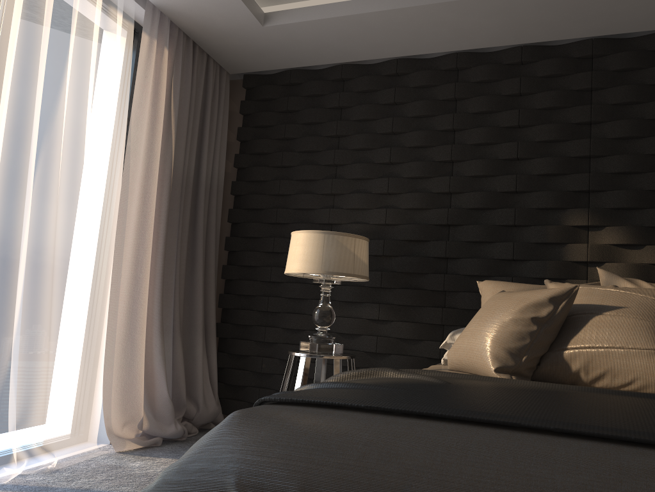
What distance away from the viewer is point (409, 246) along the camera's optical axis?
11.3 feet

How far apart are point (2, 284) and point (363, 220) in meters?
1.95

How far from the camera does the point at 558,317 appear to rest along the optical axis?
6.65ft

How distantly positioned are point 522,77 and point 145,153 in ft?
7.39

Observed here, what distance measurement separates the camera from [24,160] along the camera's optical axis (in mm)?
2591

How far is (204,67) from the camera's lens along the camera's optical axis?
390 centimetres

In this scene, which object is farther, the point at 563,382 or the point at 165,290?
the point at 165,290

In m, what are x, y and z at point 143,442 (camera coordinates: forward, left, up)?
(3.25, 1.01, -1.09)

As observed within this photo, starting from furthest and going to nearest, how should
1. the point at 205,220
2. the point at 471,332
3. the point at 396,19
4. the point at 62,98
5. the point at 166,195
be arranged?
the point at 205,220 → the point at 166,195 → the point at 396,19 → the point at 62,98 → the point at 471,332

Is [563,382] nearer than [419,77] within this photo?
Yes

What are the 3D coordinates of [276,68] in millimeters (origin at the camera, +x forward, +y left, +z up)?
(4032, 356, 1256)

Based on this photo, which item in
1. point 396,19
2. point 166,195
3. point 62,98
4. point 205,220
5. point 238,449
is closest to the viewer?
point 238,449

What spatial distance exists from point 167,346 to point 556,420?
270cm

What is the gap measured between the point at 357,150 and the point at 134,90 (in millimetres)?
1420

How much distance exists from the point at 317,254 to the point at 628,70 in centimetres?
203

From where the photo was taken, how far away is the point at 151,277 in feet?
11.2

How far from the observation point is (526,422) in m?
1.22

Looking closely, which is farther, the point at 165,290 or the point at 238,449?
the point at 165,290

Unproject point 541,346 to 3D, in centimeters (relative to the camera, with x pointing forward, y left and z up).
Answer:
(202, -79, -38)

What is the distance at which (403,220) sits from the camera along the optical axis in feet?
11.4

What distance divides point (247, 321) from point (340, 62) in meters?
1.86

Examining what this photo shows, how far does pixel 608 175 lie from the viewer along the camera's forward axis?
9.71 ft

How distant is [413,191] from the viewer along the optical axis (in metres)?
3.49
